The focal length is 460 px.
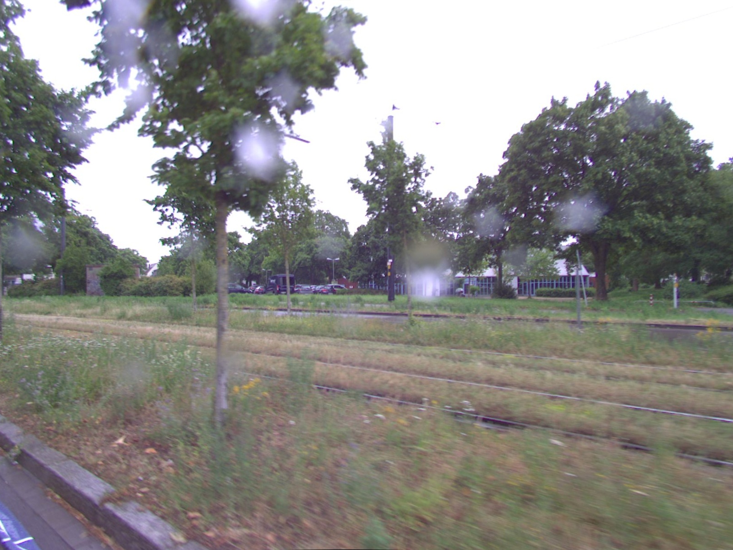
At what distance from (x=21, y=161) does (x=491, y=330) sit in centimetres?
1028

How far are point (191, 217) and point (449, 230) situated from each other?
32.1m

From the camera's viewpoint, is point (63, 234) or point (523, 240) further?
point (63, 234)

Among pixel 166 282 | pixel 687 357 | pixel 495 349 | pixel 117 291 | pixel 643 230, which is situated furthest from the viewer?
pixel 117 291

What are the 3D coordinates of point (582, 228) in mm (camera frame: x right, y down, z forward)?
(11153, -2328, 24058)

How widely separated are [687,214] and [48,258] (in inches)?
2267

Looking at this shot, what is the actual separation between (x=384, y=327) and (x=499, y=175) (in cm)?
1828

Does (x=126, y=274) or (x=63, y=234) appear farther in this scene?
(x=63, y=234)

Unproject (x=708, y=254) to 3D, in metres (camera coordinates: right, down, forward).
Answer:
(31.36, -1.83, 43.25)

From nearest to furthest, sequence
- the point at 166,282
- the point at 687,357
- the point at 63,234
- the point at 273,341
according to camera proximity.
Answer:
the point at 687,357 → the point at 273,341 → the point at 166,282 → the point at 63,234

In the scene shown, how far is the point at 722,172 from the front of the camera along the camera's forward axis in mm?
25828

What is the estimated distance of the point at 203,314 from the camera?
64.3 feet

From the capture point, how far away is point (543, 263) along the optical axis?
243ft

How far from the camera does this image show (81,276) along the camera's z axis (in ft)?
151

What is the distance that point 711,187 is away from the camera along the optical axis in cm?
2524

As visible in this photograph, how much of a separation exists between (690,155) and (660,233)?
4.49 meters

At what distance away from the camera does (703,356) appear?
333 inches

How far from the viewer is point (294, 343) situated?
10569mm

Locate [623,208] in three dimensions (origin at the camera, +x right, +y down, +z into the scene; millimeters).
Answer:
(14716, -3686, 26848)

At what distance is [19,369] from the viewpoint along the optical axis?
258 inches

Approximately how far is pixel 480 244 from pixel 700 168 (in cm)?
1365

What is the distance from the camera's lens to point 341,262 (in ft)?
212

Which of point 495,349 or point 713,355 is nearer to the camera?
point 713,355
